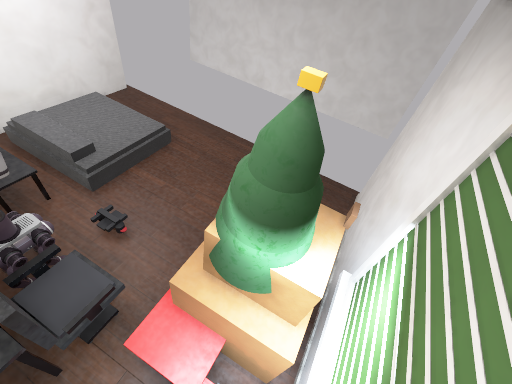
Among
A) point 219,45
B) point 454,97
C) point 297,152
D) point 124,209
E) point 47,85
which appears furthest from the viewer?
point 219,45

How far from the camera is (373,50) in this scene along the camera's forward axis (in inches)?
186.03

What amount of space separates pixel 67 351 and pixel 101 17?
477.1cm

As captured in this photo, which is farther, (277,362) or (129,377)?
(129,377)

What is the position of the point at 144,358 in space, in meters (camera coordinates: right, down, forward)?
(-0.783, 1.170, 1.756)

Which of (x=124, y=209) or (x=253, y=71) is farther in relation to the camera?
(x=253, y=71)

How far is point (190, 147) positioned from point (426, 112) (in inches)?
127.81

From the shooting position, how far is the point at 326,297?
8.749 feet

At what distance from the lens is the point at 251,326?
1638 mm

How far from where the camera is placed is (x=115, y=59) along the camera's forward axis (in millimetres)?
4654

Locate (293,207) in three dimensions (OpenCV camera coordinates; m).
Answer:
(0.176, 0.073, 1.171)

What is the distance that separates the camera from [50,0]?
344.8 centimetres

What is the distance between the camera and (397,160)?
2627 millimetres

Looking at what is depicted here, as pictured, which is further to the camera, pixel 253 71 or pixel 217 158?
pixel 253 71

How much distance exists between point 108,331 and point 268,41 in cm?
584.9

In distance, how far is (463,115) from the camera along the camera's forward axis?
154.7 cm

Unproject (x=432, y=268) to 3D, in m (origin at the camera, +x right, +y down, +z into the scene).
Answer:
(0.739, 0.320, 1.046)

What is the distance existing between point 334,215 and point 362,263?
591 mm

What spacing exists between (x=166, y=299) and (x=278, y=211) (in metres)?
1.45

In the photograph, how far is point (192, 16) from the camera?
6.00 metres

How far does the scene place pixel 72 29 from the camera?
3832mm

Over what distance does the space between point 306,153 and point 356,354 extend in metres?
1.11

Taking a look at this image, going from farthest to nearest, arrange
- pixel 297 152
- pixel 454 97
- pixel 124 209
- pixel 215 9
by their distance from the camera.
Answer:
1. pixel 215 9
2. pixel 124 209
3. pixel 454 97
4. pixel 297 152
